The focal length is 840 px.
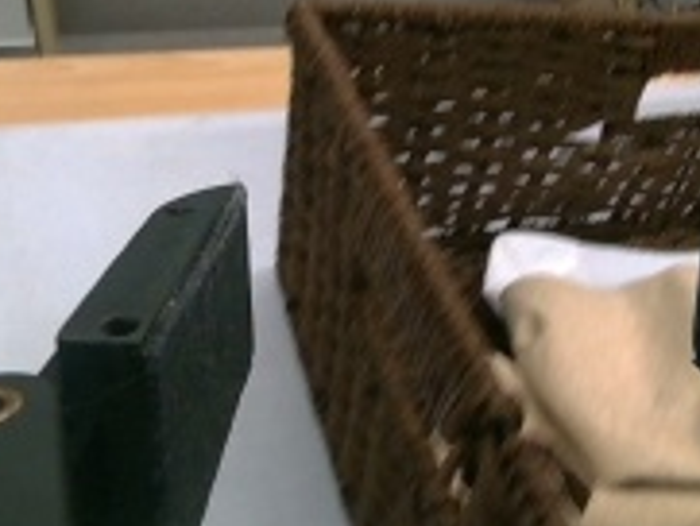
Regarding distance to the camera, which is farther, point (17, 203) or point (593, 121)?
point (17, 203)

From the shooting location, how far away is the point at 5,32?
1.450m

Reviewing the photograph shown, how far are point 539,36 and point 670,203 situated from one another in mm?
126

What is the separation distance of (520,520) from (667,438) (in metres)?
0.125

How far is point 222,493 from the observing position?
0.919 feet

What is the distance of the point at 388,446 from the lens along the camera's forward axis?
0.755ft

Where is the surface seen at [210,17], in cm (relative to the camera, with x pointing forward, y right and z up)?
(174.8, -29.2, 51.9)

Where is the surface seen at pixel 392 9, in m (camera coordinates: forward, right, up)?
(0.285, 0.015, 0.088)

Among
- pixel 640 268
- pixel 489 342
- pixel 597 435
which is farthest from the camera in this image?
pixel 640 268

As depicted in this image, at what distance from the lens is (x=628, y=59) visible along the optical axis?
326 millimetres

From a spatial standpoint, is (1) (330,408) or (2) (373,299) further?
(1) (330,408)

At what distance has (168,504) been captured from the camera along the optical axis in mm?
77

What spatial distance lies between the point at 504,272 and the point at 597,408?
8.1 cm

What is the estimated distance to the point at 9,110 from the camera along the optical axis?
43.6cm

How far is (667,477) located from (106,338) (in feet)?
0.730

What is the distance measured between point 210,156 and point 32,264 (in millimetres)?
99

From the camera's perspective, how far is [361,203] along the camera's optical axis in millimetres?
226

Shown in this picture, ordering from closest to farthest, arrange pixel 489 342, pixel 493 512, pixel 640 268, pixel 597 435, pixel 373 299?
pixel 493 512
pixel 373 299
pixel 597 435
pixel 489 342
pixel 640 268

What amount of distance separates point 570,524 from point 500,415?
0.024 meters

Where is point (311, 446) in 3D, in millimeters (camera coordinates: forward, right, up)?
(295, -13, -62)

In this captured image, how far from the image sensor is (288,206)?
0.317m

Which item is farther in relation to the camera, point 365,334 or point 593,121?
point 593,121

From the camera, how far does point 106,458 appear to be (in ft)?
0.244
